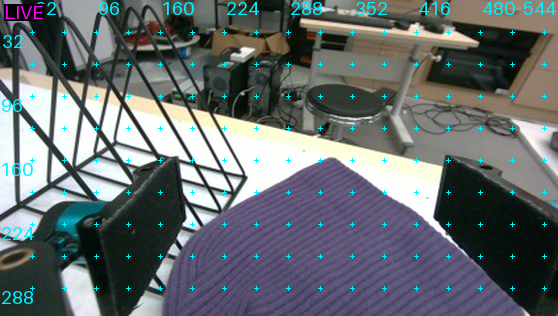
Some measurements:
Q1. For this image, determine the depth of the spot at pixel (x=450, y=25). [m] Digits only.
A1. 1.48

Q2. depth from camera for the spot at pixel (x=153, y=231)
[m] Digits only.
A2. 0.08

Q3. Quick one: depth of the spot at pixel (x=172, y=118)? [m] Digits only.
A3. 0.46

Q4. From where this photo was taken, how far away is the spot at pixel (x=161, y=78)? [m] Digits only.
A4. 2.35

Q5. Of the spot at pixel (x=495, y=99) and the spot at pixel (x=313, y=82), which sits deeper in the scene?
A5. spot at pixel (x=495, y=99)

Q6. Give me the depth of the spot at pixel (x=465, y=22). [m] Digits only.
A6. 2.05

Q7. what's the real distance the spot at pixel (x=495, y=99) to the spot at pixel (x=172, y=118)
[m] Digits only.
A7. 2.72

